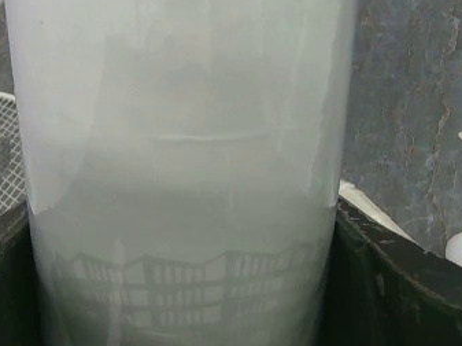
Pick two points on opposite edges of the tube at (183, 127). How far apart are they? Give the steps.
Real size ≈ 5.9 cm
Edge pixels: (21, 127), (344, 127)
Size in pixels = 344 - 21 = 323 px
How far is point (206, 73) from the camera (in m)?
0.082
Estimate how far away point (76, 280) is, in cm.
9.4
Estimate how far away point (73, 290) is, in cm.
9.5
